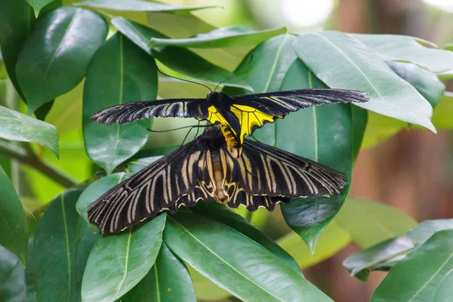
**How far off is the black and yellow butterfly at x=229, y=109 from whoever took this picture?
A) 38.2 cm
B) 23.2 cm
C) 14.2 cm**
A

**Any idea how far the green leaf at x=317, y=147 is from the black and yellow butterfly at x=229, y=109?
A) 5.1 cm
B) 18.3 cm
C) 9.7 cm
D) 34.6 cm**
A

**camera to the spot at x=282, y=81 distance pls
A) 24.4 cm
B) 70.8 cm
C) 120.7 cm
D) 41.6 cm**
D

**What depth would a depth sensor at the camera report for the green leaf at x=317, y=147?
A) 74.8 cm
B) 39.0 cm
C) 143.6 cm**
B

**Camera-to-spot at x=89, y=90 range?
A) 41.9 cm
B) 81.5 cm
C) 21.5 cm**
A

